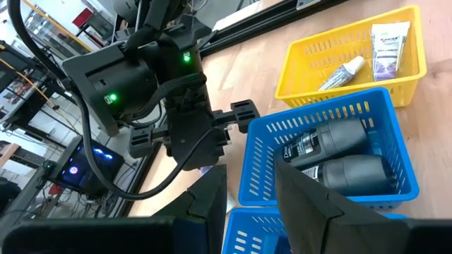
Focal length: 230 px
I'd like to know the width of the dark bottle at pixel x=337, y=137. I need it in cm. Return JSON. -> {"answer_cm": 3.9}
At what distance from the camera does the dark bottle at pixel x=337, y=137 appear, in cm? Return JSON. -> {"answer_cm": 23.1}
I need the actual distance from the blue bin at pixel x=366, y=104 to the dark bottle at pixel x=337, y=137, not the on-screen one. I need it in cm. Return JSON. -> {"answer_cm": 4.6}
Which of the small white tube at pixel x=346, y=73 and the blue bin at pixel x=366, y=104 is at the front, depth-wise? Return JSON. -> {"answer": "blue bin"}
